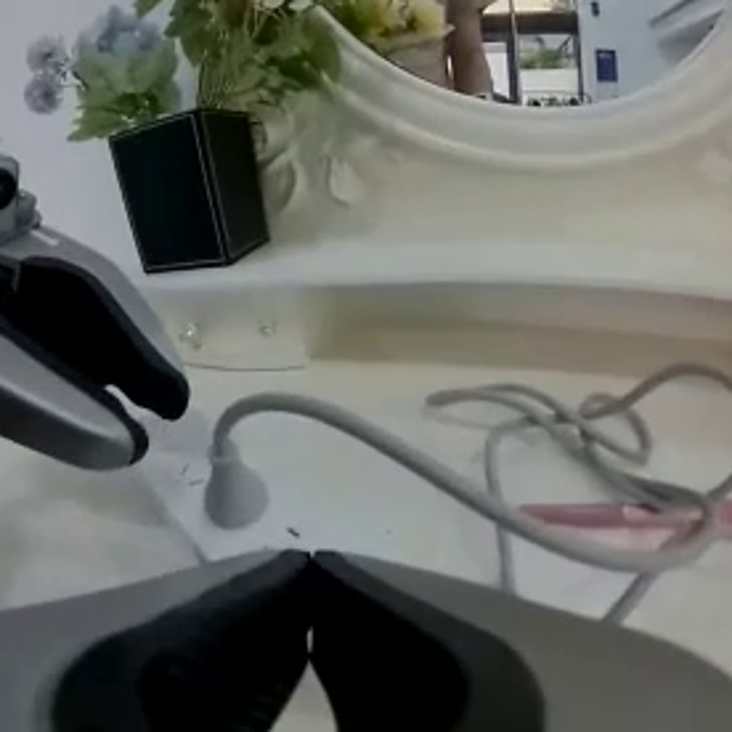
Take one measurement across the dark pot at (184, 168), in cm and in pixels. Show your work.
Physical size ≈ 12.1 cm
Opposite edges: (175, 114), (213, 266)
Size in pixels = √((213 - 175)² + (266 - 114)²) = 157 px
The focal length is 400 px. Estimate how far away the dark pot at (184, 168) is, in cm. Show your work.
Distance from the camera = focal length × physical size / size in pixels = 400 × 12.1 / 157 = 30.8 cm
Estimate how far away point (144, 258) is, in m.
0.332
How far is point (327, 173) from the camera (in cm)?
35.9
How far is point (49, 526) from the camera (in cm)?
21.9
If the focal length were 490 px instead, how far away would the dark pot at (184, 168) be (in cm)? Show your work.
Distance from the camera = focal length × physical size / size in pixels = 490 × 12.1 / 157 = 37.8 cm
